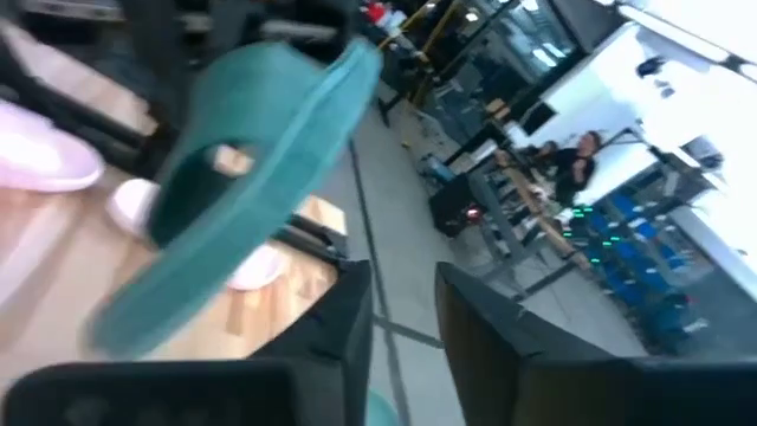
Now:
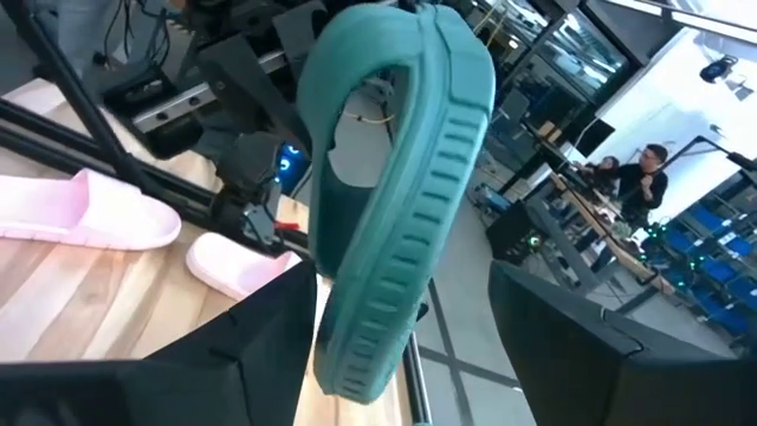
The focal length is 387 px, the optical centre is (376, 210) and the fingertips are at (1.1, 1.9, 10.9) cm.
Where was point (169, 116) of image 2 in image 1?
[66, 11]
